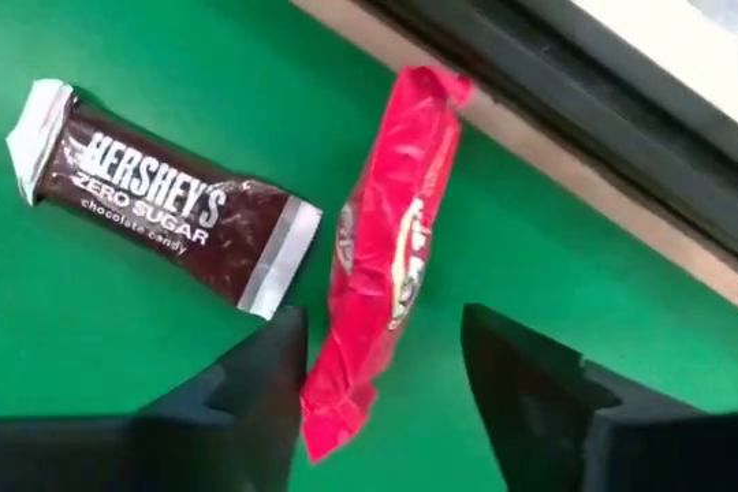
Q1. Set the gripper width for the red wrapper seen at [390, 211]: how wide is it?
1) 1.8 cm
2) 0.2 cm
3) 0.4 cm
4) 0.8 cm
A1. 1

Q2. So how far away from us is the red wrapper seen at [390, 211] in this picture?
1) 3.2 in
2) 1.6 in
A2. 1

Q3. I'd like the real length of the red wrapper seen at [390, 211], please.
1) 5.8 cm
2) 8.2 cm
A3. 2

